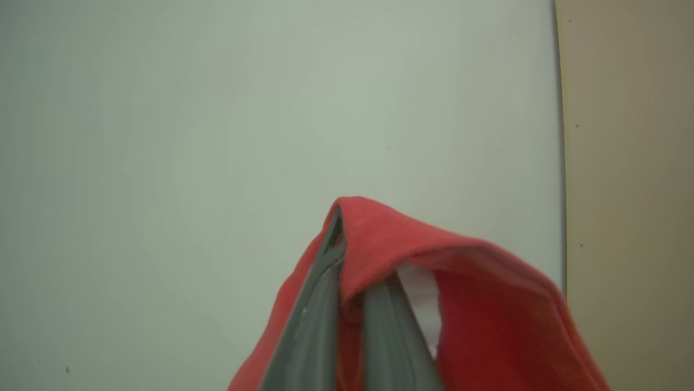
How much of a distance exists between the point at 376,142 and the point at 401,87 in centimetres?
11.6

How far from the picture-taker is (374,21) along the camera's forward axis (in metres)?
0.489

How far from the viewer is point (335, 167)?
492 millimetres

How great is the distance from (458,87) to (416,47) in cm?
11.4

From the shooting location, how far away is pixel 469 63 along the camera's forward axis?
0.516 metres

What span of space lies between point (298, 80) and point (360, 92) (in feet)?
0.374

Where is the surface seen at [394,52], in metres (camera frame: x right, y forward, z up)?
(0.090, 0.491, 0.297)

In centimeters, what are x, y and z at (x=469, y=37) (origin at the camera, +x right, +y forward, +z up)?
(24.8, 51.7, 34.7)

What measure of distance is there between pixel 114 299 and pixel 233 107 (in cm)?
39.7

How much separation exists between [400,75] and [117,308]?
664mm

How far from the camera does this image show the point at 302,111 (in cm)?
46.8

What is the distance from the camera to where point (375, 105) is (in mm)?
488

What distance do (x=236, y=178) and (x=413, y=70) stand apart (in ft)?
1.304

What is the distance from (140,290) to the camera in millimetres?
447

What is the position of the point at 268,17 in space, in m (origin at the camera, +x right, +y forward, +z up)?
(-0.144, 0.461, 0.347)

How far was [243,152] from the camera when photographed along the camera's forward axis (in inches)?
18.60

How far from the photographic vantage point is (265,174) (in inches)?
19.03

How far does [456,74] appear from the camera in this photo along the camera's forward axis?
51.4 centimetres
